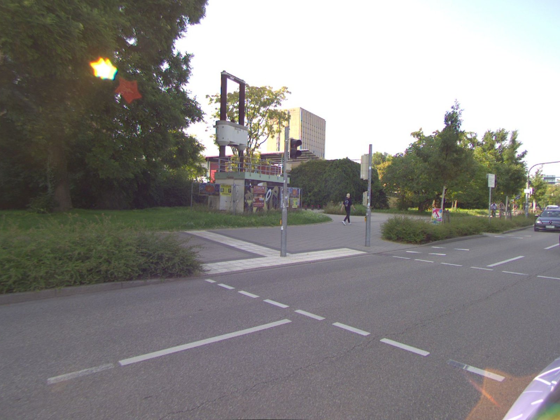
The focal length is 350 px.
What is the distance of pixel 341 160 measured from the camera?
134 feet

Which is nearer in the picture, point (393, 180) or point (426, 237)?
point (426, 237)

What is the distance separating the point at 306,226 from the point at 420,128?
1652 inches

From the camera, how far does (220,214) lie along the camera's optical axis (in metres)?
17.4

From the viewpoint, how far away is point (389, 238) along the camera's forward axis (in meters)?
14.2

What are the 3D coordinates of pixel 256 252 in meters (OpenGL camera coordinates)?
(-0.66, -1.17, -9.88)

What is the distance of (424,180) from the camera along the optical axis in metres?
33.2

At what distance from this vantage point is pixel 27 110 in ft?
31.5

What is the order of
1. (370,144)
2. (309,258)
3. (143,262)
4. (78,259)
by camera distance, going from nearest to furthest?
(78,259)
(143,262)
(309,258)
(370,144)

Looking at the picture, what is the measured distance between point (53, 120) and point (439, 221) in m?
15.9

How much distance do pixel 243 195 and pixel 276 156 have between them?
53993mm

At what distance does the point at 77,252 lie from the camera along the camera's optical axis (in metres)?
5.59

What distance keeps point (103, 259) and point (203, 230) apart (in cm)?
767

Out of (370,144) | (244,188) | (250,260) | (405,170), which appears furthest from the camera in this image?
(405,170)

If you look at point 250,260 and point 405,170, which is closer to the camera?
point 250,260

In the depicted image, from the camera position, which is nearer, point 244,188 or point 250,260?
point 250,260

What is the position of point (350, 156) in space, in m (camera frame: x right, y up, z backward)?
(8.29, 6.09, -41.49)

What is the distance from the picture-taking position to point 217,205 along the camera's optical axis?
819 inches

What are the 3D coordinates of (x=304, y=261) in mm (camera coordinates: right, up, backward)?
(624, -1274, -9046)

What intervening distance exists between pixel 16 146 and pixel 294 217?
1732 centimetres

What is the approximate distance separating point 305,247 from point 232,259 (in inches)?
121

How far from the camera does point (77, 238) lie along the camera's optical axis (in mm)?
6084

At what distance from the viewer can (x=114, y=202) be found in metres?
21.3
